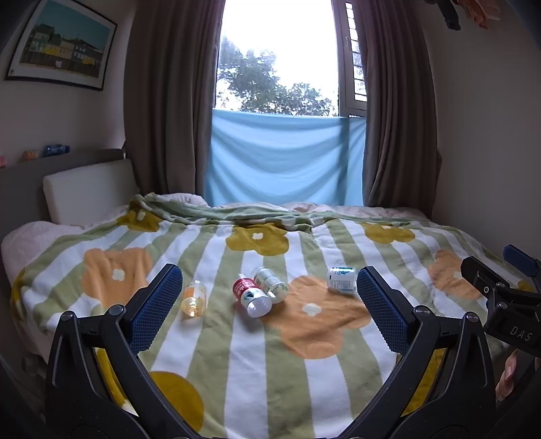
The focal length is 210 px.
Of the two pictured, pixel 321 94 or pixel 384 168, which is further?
pixel 321 94

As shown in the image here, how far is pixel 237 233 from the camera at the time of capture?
2.717 feet

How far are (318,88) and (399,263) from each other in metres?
1.21

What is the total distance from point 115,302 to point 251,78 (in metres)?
1.41

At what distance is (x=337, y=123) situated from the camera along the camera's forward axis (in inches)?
50.30

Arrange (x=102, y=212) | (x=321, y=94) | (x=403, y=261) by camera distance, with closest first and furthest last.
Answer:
1. (x=403, y=261)
2. (x=102, y=212)
3. (x=321, y=94)

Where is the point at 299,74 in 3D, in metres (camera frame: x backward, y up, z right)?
(-1.208, 0.913, 0.197)

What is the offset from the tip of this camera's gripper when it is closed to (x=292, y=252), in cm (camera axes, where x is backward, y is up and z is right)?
(-59.9, -12.3, 8.1)

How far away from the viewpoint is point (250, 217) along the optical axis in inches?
36.22

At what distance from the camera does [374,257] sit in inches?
25.57

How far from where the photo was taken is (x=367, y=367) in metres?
0.27

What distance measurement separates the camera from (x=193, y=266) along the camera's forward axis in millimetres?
606

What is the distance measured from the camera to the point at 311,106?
4.194ft

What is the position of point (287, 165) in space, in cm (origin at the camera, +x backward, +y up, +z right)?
(-134.0, 27.9, 11.3)

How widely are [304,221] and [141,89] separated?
1.24 m

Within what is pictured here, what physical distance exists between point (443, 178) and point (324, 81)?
1.07 meters

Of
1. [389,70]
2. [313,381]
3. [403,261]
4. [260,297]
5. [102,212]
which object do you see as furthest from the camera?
[389,70]

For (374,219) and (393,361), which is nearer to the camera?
(393,361)

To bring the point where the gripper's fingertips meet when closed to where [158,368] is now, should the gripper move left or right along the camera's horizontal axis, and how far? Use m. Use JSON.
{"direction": "left", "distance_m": 0.202}

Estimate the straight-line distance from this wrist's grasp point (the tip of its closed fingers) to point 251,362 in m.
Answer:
0.31

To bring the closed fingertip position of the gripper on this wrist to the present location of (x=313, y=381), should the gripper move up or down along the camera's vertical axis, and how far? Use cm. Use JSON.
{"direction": "down", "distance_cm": 27.2}

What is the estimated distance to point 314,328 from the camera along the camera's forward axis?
0.40 metres

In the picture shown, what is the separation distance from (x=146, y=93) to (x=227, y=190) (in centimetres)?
86.3

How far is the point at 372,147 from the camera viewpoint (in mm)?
1166

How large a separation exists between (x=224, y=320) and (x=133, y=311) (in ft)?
1.35

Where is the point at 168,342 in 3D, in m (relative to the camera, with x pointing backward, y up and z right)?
(-0.321, -0.275, -0.208)
